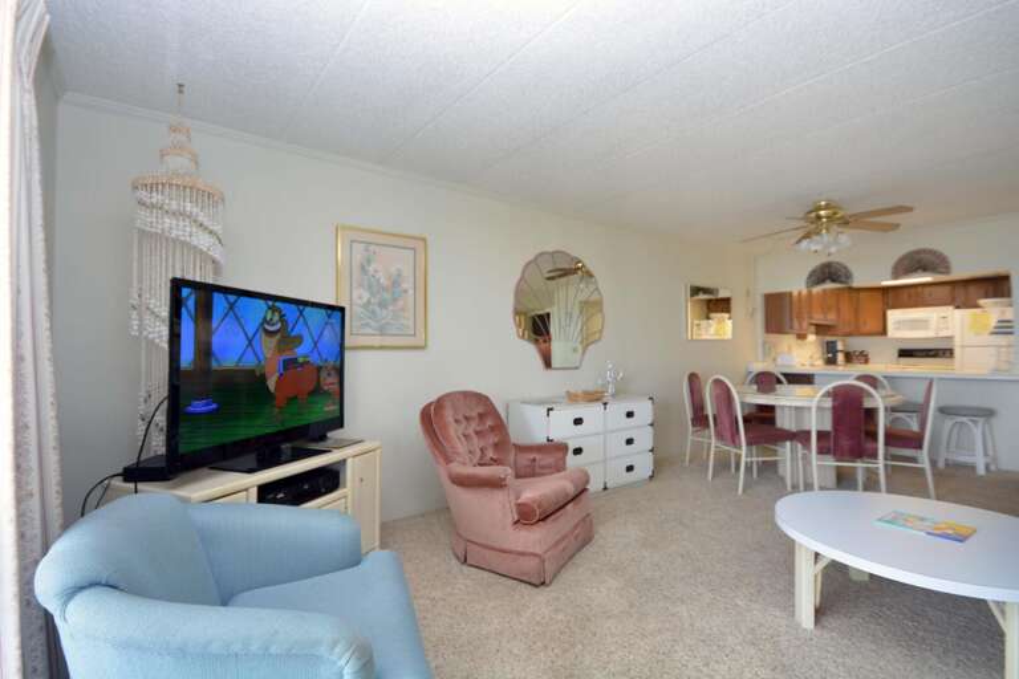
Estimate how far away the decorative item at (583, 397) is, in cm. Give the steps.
Edges: (566, 397), (605, 395)
Physical size ~ 34.9 cm
Size in pixels = sqrt((605 - 566)**2 + (397 - 395)**2) = 39 px
Focal length ~ 480 px
Depth = focal length * physical size / size in pixels = 480 * 34.9 / 39 = 429.5 cm
